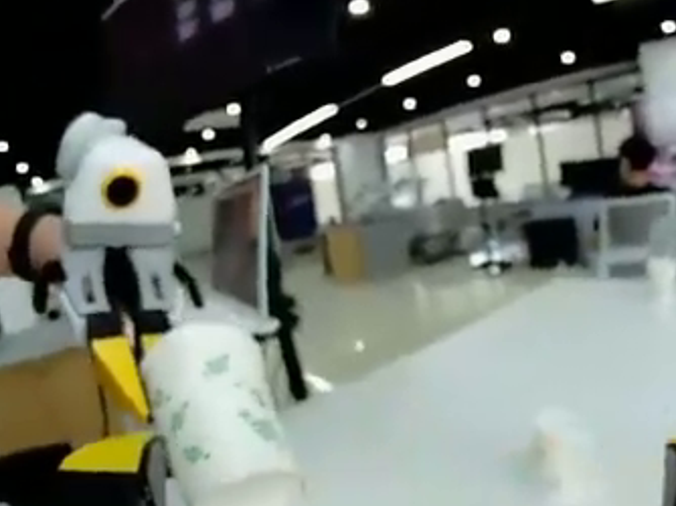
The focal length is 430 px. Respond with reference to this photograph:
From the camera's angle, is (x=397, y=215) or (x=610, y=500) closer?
(x=610, y=500)

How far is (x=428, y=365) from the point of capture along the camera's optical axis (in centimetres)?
76.0

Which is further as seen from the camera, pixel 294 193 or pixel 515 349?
pixel 294 193

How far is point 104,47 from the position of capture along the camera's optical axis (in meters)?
0.802

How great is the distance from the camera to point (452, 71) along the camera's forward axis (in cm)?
509.5

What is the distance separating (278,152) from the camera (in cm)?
577.8

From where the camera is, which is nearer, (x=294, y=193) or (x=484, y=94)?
(x=484, y=94)

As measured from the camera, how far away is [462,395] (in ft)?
2.020

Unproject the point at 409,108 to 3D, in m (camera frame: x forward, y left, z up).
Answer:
(5.412, -0.910, 1.922)

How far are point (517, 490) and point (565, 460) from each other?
0.223 ft

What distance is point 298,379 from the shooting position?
850mm

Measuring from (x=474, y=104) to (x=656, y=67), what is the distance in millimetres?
2384

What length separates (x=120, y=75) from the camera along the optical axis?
30.68 inches

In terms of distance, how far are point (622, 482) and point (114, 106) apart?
42.03 inches

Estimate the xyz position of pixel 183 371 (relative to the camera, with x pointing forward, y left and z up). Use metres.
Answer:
(0.183, 0.072, -0.053)

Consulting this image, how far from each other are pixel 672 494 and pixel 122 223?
29.4 centimetres

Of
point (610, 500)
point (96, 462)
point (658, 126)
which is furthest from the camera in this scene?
point (658, 126)

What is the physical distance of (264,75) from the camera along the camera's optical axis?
618 mm

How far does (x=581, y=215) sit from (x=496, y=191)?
1084 mm

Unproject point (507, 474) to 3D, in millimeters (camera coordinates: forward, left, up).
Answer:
(400, -177, -246)

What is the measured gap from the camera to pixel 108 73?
2.636 ft

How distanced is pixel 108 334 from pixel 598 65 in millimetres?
5686

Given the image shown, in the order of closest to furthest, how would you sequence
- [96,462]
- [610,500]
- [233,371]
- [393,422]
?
[96,462] → [233,371] → [610,500] → [393,422]
